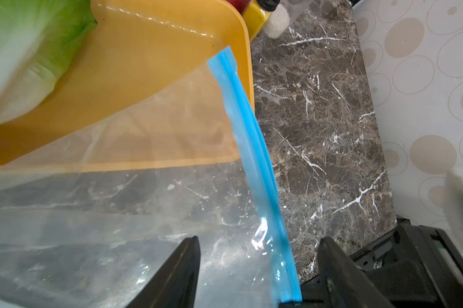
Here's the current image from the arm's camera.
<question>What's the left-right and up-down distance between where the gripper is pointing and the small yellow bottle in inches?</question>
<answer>0.5 in to the right, then 5.1 in up</answer>
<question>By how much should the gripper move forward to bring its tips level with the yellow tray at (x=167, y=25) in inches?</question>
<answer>12.4 in</answer>
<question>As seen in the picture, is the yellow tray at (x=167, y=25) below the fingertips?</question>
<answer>no</answer>
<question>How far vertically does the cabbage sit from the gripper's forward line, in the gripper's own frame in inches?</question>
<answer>3.9 in up</answer>
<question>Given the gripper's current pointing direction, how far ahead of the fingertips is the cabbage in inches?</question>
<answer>6.2 in</answer>
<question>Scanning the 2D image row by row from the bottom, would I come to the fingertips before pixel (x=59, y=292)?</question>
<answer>no</answer>
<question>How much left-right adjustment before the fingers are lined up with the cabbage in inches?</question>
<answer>8.5 in to the left</answer>
